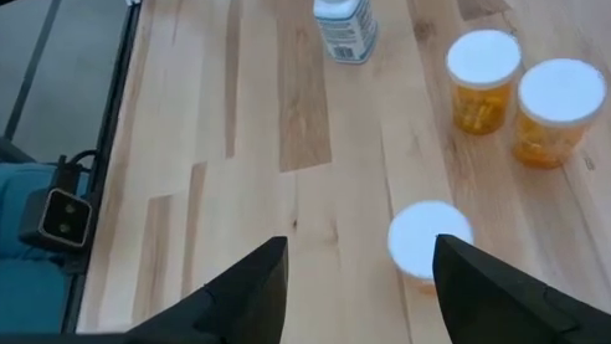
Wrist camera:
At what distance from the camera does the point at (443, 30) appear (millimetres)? Roughly 362 mm
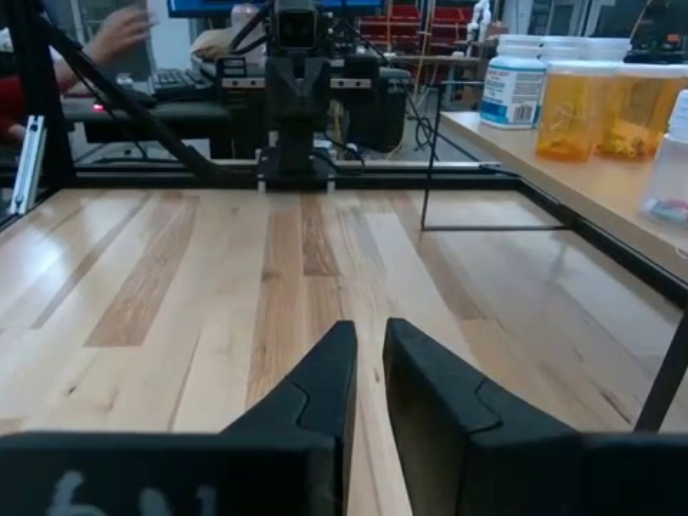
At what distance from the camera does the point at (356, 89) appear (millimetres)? Roughly 560 mm
